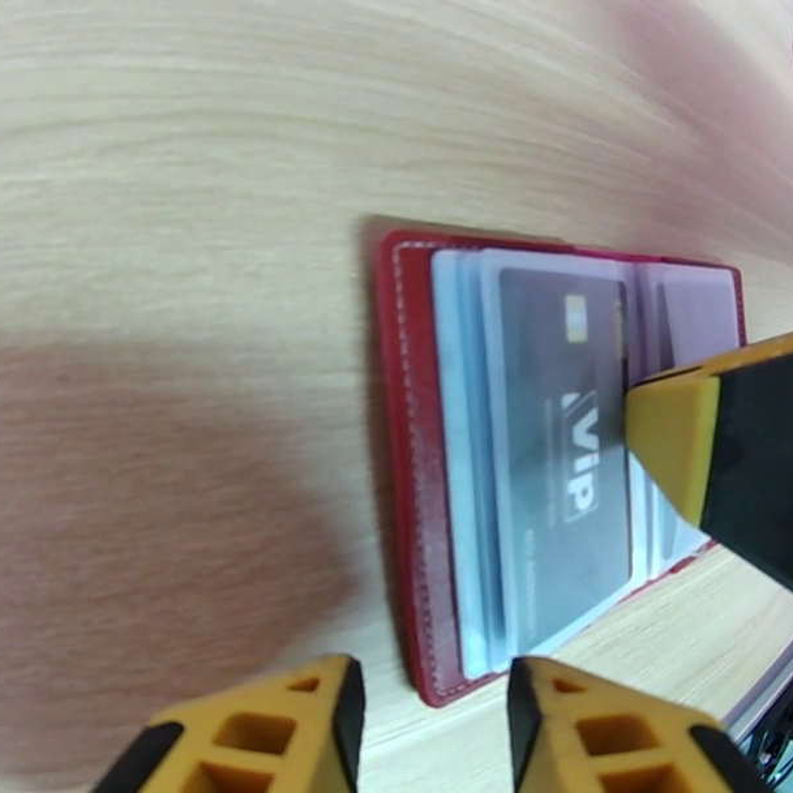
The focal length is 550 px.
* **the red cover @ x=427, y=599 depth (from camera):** 4 inches
